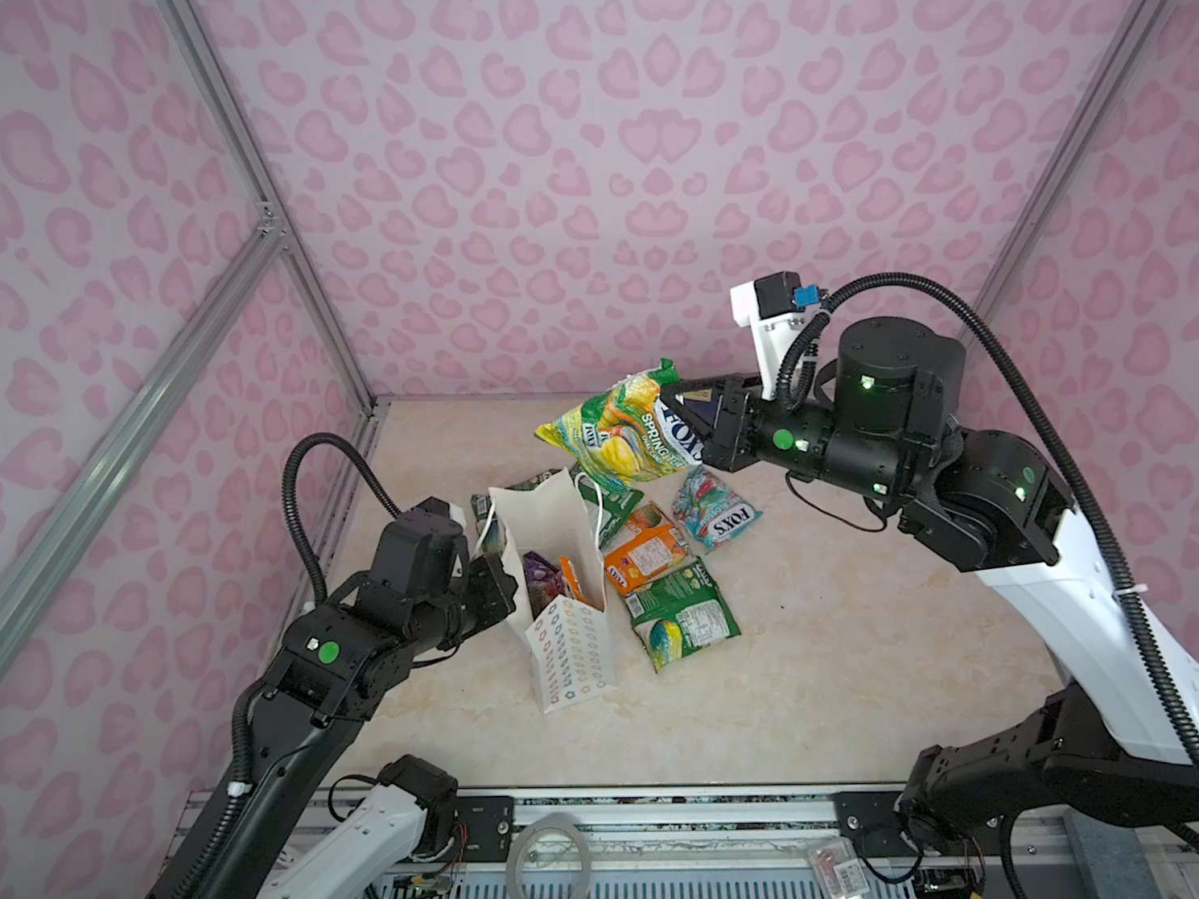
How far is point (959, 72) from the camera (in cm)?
82.7
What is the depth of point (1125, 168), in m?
0.818
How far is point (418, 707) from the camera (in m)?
0.844
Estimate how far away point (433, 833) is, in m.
0.651
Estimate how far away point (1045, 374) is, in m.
0.988
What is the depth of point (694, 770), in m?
0.798
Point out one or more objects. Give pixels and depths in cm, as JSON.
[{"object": "clear coiled tube", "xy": [566, 824], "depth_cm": 70.8}, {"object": "small clear plastic packet", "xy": [836, 868], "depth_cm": 70.1}, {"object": "aluminium frame strut", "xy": [262, 236], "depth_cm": 90.2}]
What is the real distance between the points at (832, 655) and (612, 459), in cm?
54.0
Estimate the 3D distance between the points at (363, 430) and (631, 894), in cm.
92.6
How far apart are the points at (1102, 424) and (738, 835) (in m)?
0.771
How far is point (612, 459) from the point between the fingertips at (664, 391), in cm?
8.8
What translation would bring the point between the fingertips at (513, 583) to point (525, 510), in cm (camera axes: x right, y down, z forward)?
0.2, -7.6, 7.7
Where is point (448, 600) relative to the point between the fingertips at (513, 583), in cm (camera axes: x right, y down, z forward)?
-3.4, -1.7, -14.5
